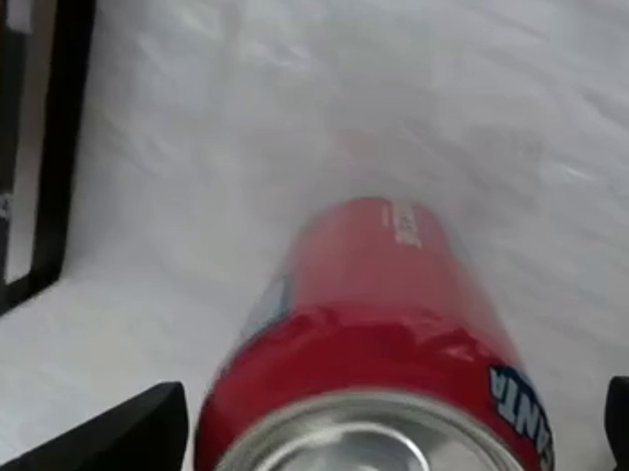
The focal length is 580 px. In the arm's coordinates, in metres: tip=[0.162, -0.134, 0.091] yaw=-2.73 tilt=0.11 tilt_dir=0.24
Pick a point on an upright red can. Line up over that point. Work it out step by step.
Upright red can: pixel (377, 423)
Spot straight below the gripper: (405, 412)
Offset right in the image ≈ -0.005 m
Offset up in the image ≈ 0.011 m
Image right, in the arm's axes = (cos(yaw), sin(yaw)) = (cos(-2.73), sin(-2.73)) = (-0.916, -0.400)
Image up, in the arm's axes = (-sin(yaw), cos(yaw)) = (0.400, -0.916)
Move = offset right * image right + offset up * image up = -0.005 * (-0.916, -0.400) + 0.011 * (0.400, -0.916) = (0.009, -0.008) m
New position = tip + move = (0.162, -0.134) + (0.009, -0.008) = (0.171, -0.142) m
Distance to move = sqrt(0.009^2 + (-0.008)^2) = 0.012 m
Lined up before the move (within 0.02 m)? 0.012 < 0.02, so yes
